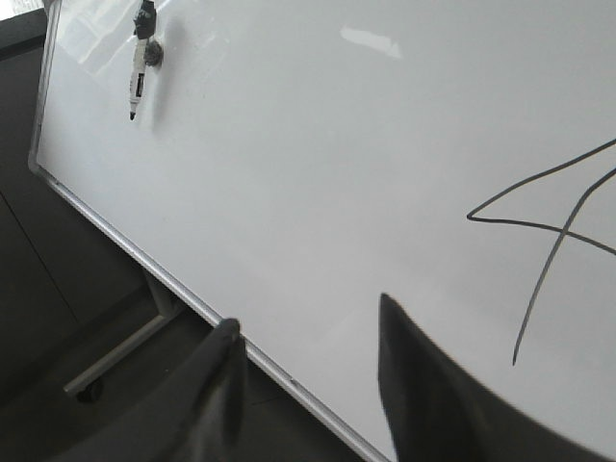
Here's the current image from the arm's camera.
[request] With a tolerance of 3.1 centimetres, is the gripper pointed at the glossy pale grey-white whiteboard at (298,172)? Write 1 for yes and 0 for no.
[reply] 0
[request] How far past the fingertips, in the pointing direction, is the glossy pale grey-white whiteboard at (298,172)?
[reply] Close to 350 millimetres.
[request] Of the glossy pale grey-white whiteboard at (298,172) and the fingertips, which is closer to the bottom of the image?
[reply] The fingertips are closer to the bottom edge than the glossy pale grey-white whiteboard at (298,172).
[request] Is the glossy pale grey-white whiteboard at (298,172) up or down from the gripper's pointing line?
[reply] It's down in the gripper's frame.
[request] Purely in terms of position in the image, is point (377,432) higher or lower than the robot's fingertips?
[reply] In the image, point (377,432) appears lower than the robot's fingertips.
